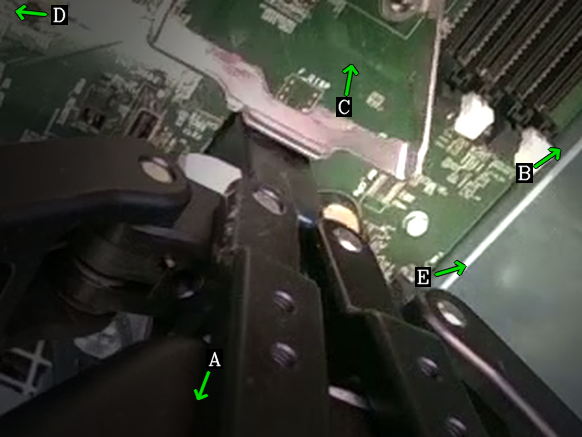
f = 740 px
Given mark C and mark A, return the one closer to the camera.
Mark A.
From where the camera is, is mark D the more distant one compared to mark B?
Nope.
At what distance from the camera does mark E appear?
23.3 cm.
